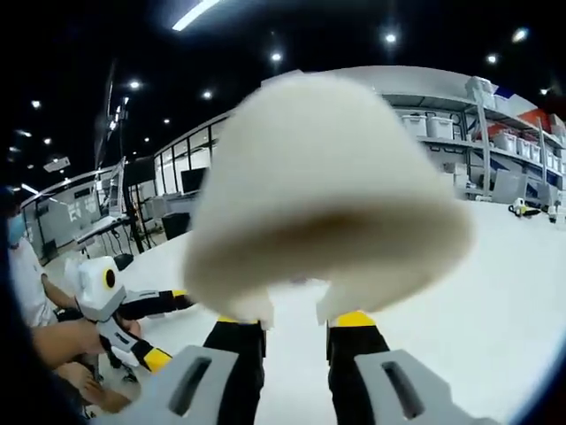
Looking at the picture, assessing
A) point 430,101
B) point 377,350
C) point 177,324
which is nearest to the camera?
point 377,350

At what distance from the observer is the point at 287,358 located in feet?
0.544

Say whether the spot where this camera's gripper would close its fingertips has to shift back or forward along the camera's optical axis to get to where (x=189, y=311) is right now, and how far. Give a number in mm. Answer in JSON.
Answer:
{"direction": "forward", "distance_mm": 114}

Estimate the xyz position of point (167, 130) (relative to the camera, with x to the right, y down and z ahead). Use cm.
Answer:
(-331.1, -241.0, 367.1)

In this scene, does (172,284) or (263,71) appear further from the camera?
(263,71)

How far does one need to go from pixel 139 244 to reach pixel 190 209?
1767 mm

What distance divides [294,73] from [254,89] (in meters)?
1.036

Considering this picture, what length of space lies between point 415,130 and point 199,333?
92.24 inches

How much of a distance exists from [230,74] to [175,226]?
2646 millimetres

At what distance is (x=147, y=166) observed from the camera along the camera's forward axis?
73.15 inches

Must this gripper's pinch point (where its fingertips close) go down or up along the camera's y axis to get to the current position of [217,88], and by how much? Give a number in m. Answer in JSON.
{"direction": "up", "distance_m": 2.599}

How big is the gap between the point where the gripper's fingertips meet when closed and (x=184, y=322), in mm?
217

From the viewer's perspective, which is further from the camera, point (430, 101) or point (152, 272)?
point (430, 101)

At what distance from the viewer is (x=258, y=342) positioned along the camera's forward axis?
0.070 m

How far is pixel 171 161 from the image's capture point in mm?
4544

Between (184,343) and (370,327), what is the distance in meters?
0.235

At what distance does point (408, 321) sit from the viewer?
18.3cm

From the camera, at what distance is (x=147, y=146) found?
394.4 centimetres

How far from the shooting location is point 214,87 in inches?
102.54

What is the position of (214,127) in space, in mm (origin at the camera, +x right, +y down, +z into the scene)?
(-1860, -2244, 3730)

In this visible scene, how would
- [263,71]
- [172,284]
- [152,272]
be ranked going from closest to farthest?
[172,284] < [152,272] < [263,71]

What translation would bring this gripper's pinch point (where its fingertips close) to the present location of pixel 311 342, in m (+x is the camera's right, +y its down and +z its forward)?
(0.011, 0.086, 0.059)

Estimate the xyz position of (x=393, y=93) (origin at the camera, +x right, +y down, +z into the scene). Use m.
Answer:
(1.165, -1.499, 1.564)

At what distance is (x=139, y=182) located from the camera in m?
1.800

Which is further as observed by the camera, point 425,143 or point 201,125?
point 201,125

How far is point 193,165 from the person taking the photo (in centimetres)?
428.6

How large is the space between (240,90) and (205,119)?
1.386 metres
